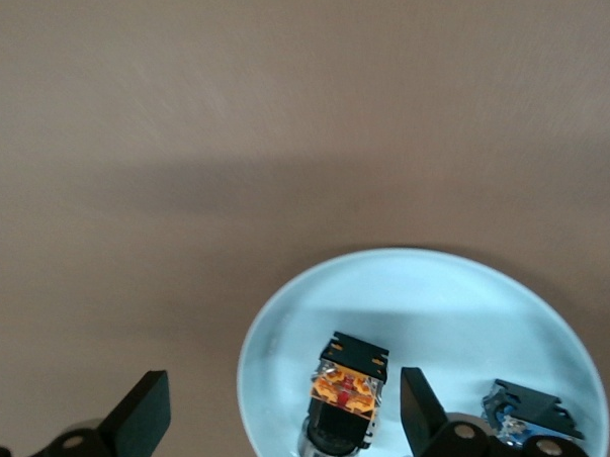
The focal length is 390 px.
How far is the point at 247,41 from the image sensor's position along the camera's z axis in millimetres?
200

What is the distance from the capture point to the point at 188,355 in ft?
0.846

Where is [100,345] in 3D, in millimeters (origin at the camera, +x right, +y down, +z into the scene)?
(-144, 83, 278)

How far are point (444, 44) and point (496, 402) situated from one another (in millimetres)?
173

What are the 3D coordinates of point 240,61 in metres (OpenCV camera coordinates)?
(-0.033, -0.087, 0.204)

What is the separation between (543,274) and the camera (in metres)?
0.186

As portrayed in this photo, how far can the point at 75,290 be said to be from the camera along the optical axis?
27.3cm

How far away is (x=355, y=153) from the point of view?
19.8 centimetres

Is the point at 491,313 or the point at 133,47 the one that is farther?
the point at 133,47

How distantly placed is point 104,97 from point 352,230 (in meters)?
0.164

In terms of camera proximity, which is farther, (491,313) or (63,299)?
(63,299)

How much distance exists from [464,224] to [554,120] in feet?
0.196

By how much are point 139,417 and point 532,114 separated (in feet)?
0.644

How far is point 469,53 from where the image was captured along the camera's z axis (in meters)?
0.174

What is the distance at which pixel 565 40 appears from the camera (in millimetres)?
163

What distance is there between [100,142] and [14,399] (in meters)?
0.233

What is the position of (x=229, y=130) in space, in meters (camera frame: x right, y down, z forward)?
(-0.041, -0.053, 0.214)

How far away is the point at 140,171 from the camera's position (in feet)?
0.775

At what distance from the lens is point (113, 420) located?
11.7cm

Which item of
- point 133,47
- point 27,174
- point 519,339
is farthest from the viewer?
point 27,174

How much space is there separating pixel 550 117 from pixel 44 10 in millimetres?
278

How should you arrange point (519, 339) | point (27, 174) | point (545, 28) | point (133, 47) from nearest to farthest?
point (545, 28), point (519, 339), point (133, 47), point (27, 174)

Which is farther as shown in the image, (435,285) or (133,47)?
(133,47)
